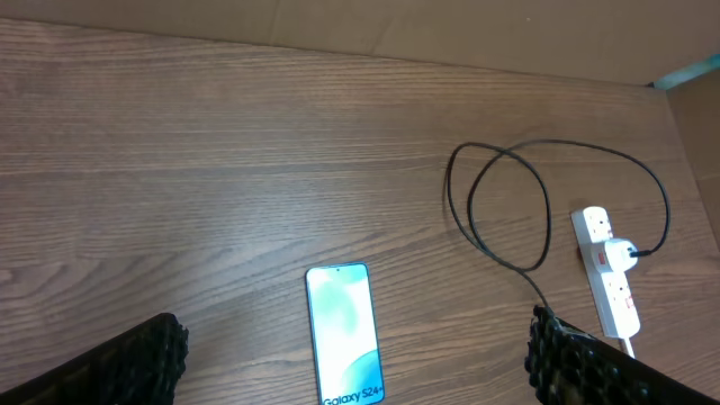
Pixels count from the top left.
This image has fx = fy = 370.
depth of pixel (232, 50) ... 454 millimeters
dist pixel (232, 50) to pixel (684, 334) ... 883 millimeters
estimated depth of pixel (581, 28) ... 552 millimeters
